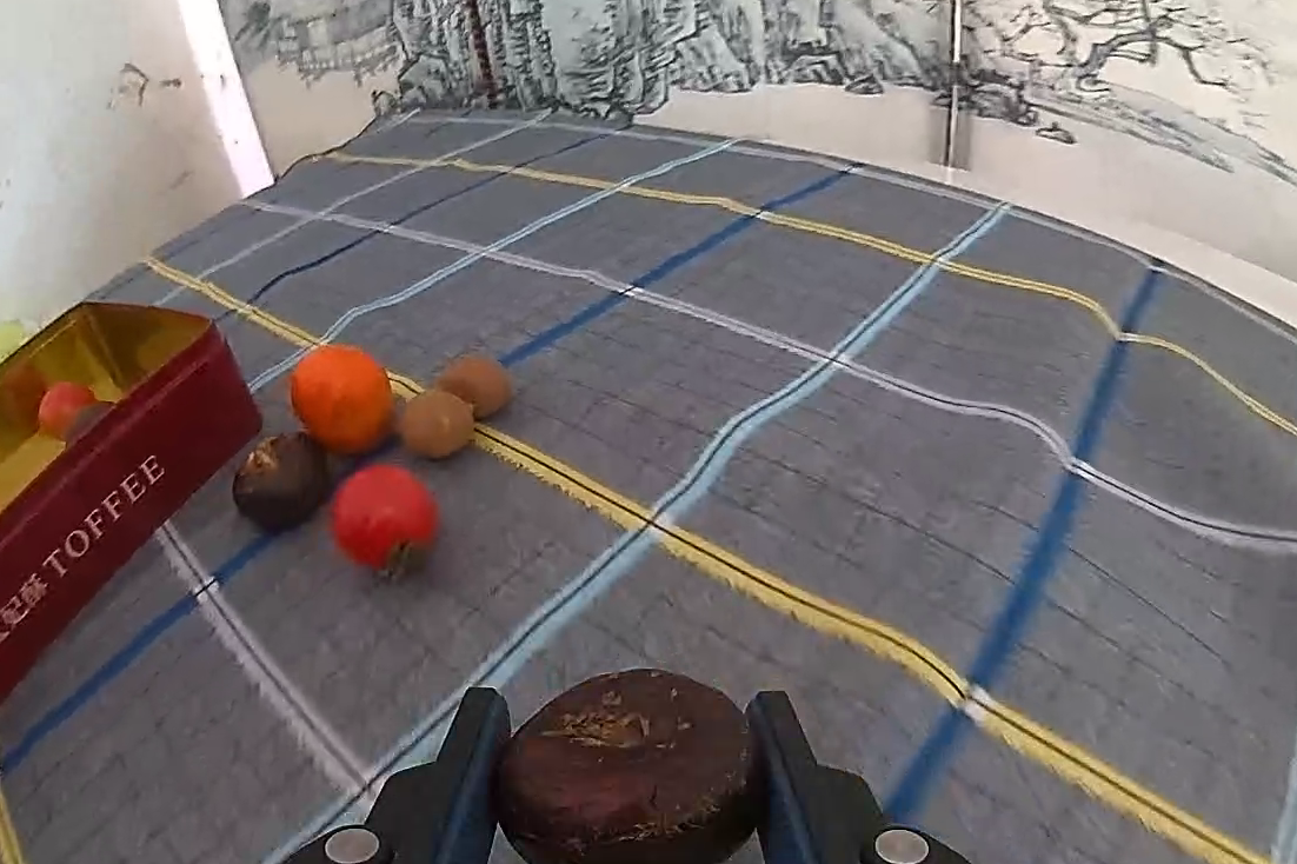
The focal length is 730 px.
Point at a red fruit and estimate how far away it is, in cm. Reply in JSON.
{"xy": [380, 510], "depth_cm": 19.7}
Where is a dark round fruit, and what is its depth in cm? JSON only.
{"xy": [634, 776], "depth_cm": 9.7}
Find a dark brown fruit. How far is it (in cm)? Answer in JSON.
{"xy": [281, 483], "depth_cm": 22.0}
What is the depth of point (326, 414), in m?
0.230
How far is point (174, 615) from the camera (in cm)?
20.7
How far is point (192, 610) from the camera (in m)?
0.208
